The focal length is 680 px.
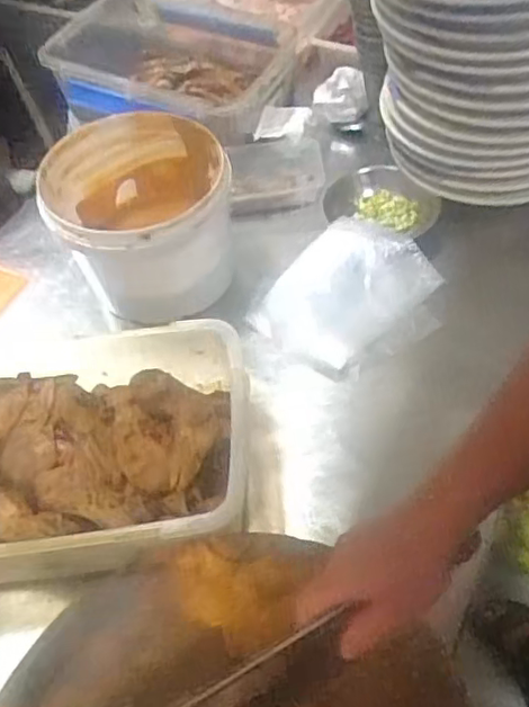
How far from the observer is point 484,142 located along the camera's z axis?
31.19 inches

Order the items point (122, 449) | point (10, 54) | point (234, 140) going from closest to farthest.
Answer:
1. point (122, 449)
2. point (234, 140)
3. point (10, 54)

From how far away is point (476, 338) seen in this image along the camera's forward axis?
33.03 inches

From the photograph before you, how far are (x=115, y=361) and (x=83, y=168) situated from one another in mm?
271

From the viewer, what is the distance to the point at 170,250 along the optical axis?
807 millimetres

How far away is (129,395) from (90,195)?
0.303 metres

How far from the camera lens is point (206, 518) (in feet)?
2.056

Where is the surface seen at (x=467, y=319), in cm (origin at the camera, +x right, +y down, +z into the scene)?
(26.5, -4.5, 85.1)

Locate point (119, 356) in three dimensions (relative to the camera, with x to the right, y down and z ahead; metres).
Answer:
(-0.155, 0.003, 0.785)

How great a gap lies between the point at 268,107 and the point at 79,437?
23.55 inches

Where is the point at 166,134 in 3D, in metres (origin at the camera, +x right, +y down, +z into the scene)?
(-0.122, -0.284, 0.909)

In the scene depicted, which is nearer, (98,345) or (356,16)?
(98,345)

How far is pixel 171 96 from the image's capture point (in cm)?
109.8

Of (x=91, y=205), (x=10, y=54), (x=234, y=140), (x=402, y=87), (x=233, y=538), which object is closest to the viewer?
(x=233, y=538)

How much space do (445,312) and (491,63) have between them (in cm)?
29.8

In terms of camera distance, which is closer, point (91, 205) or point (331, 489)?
point (331, 489)

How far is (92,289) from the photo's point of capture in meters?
0.942

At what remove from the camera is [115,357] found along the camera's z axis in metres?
0.787

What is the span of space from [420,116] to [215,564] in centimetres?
56.1

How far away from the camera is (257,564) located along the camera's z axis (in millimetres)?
625

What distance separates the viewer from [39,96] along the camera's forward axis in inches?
72.91

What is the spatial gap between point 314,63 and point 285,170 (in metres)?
0.329

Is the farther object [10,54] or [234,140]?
[10,54]
